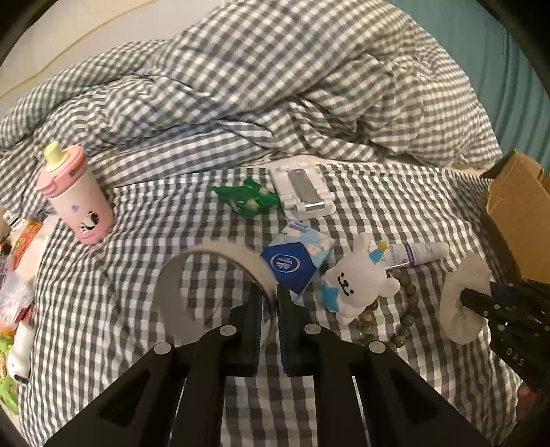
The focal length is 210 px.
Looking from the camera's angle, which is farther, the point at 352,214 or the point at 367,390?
the point at 352,214

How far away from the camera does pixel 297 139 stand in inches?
12.36

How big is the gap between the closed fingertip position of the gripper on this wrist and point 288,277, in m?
0.05

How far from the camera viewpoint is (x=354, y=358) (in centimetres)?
6.0

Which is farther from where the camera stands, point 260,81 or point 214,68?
point 260,81

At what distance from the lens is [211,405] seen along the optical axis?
40 millimetres

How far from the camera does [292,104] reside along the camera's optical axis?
27.4 cm

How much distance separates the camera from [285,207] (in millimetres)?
246

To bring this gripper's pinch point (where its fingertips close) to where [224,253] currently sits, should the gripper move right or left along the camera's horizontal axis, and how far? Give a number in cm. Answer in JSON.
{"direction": "left", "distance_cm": 2.4}

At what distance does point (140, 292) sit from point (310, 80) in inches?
13.35

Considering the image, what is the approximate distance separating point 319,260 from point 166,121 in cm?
26.3

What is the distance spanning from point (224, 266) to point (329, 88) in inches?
11.26

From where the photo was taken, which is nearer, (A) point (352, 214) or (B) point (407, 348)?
(B) point (407, 348)

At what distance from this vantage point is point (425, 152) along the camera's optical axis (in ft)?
0.87

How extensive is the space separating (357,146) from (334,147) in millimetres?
40

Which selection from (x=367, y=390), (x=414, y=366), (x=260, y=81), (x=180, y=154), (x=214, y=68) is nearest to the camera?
(x=367, y=390)

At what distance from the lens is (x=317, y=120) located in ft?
0.97

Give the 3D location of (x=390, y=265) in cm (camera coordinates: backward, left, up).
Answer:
(-19.8, -13.3, -3.2)

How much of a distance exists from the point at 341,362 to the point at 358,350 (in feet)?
0.04

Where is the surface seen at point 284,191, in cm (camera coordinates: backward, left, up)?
(-26.0, -2.2, 5.5)

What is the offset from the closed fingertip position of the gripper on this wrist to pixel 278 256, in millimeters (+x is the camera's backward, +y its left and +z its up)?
(-60, -11, 16)

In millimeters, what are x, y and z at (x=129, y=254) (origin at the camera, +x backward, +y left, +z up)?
(-223, 171, -23)

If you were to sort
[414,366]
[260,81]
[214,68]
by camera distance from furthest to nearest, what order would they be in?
[260,81], [214,68], [414,366]

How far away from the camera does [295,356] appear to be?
0.212 feet

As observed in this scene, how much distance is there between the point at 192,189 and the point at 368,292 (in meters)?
0.26

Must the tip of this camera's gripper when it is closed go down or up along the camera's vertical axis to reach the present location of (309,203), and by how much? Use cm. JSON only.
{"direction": "up", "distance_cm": 7.1}

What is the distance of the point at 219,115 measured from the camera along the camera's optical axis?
0.26 meters
